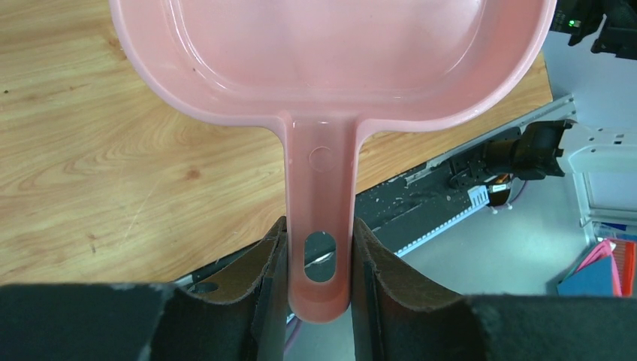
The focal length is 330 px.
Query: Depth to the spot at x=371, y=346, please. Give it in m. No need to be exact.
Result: 0.08
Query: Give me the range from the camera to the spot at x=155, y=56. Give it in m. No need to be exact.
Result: 0.11
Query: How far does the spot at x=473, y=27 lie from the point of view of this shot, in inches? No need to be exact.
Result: 5
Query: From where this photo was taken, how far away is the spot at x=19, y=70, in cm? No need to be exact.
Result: 34
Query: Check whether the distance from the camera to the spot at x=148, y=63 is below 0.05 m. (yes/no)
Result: No
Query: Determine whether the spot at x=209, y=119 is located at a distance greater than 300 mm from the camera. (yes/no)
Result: No
